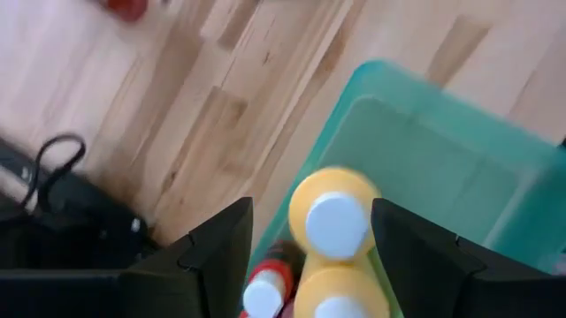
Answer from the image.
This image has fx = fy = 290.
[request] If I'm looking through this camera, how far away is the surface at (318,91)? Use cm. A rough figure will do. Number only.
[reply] 29
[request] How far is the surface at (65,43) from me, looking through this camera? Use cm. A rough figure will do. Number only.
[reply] 34
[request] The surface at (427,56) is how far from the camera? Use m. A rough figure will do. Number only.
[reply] 0.27
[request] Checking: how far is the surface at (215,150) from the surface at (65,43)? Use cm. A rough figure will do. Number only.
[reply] 23
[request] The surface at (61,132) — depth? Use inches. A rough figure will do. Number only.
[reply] 13
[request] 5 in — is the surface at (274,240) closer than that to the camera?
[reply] No.
